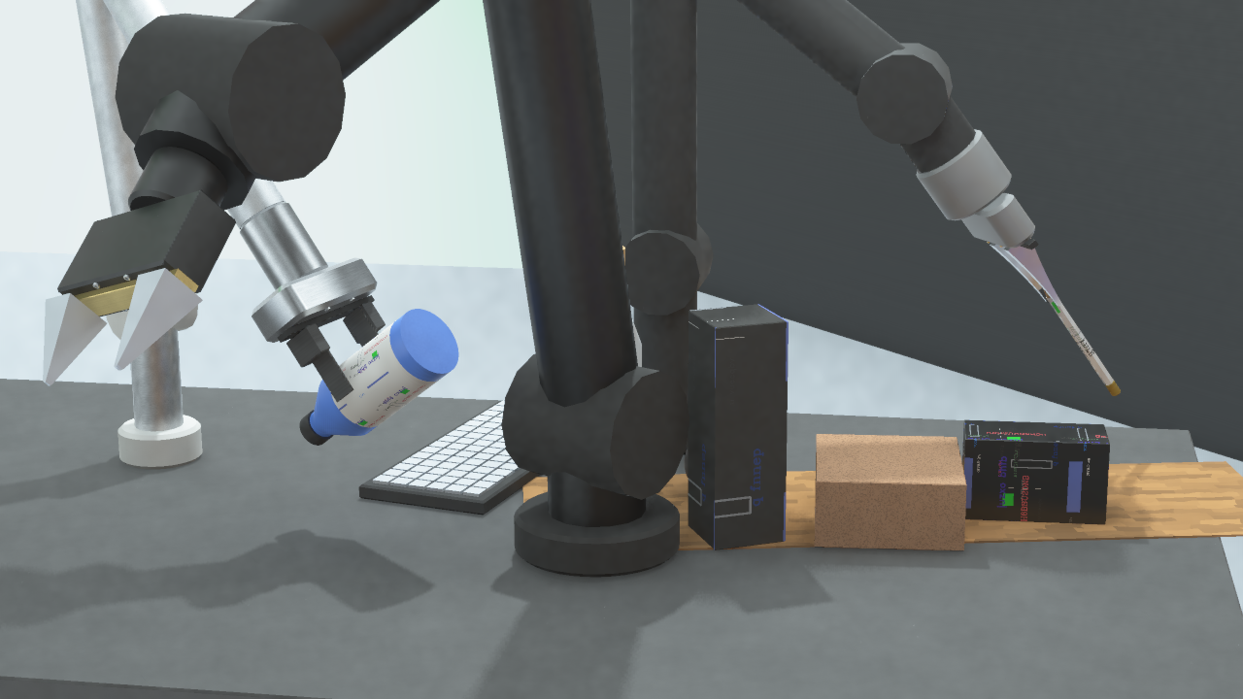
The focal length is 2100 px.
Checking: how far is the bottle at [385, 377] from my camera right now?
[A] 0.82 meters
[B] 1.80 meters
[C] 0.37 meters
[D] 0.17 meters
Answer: B
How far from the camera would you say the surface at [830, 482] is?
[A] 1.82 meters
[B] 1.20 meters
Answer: A
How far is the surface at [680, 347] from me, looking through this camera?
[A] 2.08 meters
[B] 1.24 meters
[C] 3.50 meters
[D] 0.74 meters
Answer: A
